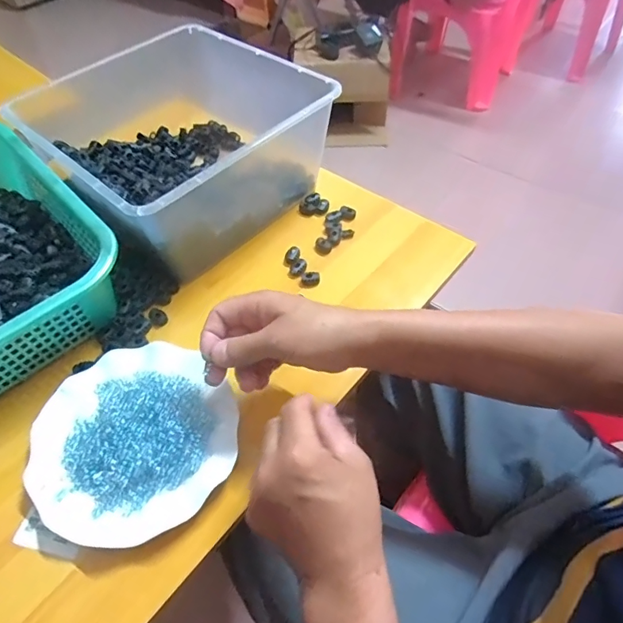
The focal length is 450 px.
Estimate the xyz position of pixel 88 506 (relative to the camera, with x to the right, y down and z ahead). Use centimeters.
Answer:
(-18.9, 16.5, 38.3)

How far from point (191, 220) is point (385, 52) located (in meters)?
1.177

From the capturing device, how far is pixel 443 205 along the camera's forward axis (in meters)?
1.601

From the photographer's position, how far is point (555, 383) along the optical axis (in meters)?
0.357

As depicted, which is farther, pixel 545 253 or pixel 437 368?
pixel 545 253

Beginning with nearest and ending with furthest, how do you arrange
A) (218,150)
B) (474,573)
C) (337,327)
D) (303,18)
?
(337,327), (474,573), (218,150), (303,18)

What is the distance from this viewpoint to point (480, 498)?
49.3 centimetres

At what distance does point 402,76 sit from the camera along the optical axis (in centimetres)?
156.2

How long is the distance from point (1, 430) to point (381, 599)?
398mm

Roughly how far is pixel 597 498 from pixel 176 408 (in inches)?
16.22

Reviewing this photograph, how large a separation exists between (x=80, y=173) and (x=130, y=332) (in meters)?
0.170

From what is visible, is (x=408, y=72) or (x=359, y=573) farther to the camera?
(x=408, y=72)

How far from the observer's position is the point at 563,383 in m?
0.355

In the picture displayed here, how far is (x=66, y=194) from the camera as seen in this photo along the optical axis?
494mm

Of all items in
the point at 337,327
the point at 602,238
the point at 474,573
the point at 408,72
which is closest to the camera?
the point at 337,327

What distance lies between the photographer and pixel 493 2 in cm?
152.5

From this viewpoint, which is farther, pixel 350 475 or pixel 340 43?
pixel 340 43

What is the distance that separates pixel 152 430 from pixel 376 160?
1.394m

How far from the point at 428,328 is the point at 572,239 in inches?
50.58

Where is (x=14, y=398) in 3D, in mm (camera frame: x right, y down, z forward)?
(-308, 90, 468)

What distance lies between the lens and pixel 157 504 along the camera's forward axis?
0.383m

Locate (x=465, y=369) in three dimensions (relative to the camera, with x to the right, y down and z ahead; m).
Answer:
(0.126, 0.047, 0.370)

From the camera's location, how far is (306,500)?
284 millimetres
